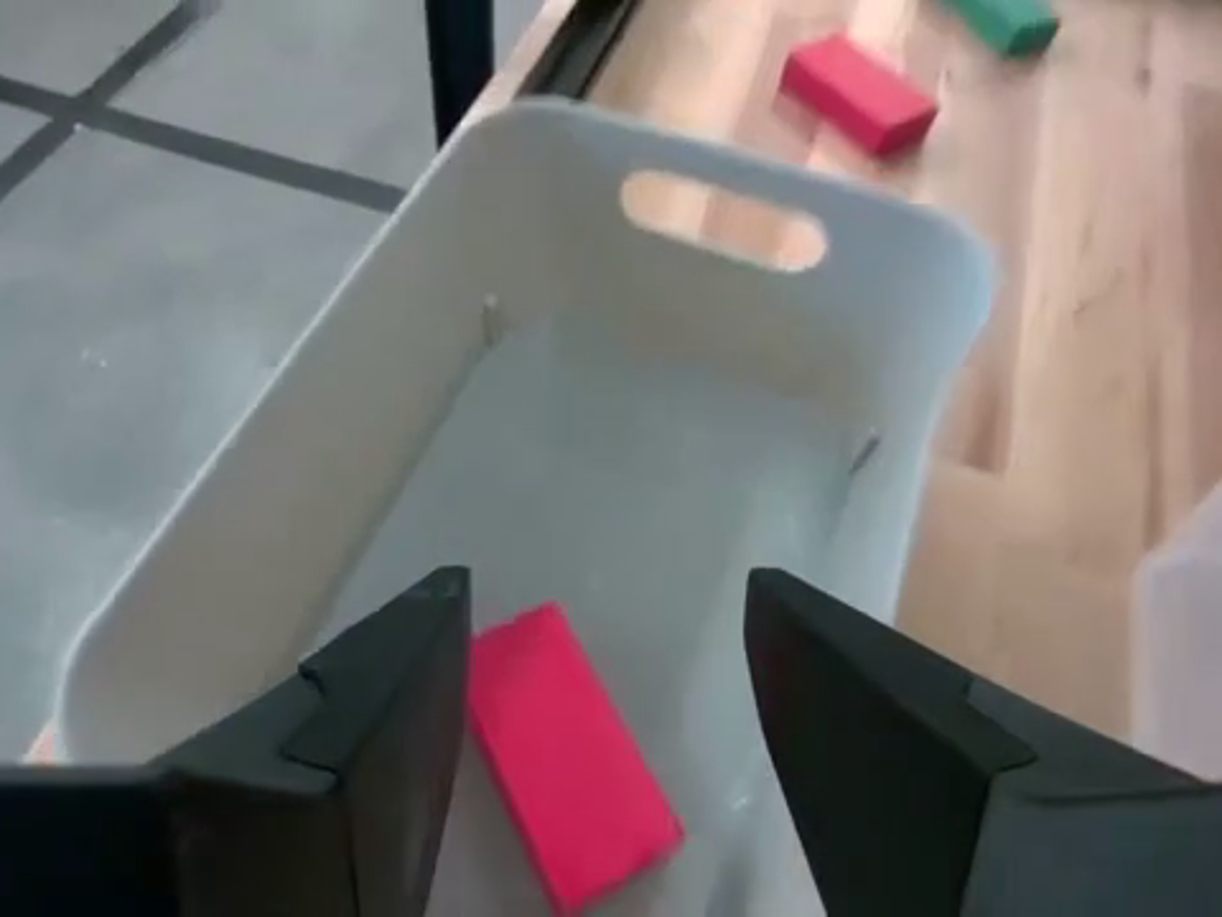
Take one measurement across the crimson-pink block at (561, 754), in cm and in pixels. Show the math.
Physical size ≈ 3.0 cm
Edge pixels: (500, 788), (623, 721)
Size in pixels = √((623 − 500)² + (788 − 721)²) = 140 px
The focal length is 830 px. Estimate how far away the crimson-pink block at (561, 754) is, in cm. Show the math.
Distance = focal length × physical size / size in pixels = 830 × 3.0 / 140 = 17.8 cm
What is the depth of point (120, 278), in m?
1.41
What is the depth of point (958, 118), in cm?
35.0
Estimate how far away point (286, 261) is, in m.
1.44
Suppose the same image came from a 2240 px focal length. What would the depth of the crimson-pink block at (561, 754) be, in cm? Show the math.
Distance = focal length × physical size / size in pixels = 2240 × 3.0 / 140 = 48.0 cm
